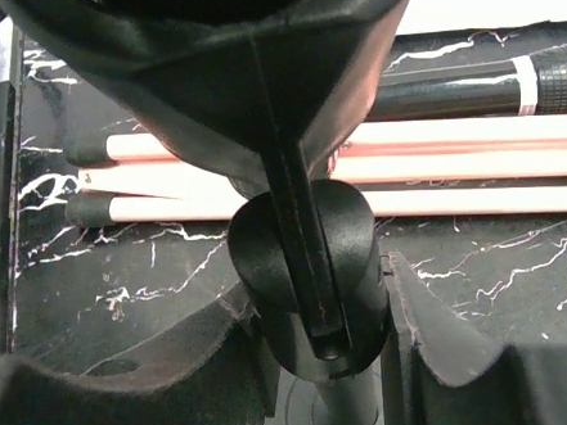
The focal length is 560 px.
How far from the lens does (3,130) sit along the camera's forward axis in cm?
39.5

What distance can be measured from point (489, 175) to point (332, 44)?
244mm

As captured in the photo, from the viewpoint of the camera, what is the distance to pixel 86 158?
1.035 feet

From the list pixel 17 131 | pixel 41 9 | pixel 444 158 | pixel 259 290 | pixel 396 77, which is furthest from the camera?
pixel 17 131

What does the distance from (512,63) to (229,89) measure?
29.4 cm

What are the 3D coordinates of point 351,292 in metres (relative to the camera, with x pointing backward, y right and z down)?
(-0.097, 0.012, 0.014)

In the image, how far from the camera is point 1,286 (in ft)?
1.048

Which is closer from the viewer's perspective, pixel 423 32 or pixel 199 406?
pixel 199 406

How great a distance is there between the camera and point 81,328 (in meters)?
0.294

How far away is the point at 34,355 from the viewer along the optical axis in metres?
0.291

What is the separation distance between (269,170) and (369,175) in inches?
8.83

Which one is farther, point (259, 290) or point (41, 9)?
point (259, 290)

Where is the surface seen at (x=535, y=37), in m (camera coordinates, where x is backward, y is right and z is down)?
(-0.374, 0.180, -0.125)

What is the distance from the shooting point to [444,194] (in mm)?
288

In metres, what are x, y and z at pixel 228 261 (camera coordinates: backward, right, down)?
(-0.304, -0.028, 0.026)

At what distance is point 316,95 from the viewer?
0.066 meters

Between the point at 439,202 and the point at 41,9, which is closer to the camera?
the point at 41,9

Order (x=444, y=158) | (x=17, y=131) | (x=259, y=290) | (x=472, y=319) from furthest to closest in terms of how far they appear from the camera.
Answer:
(x=17, y=131), (x=444, y=158), (x=472, y=319), (x=259, y=290)

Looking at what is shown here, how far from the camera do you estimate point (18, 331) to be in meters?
0.300

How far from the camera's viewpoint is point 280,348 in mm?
110

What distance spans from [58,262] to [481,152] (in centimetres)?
23.5

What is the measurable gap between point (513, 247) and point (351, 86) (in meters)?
0.240

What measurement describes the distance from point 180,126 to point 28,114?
14.73 inches
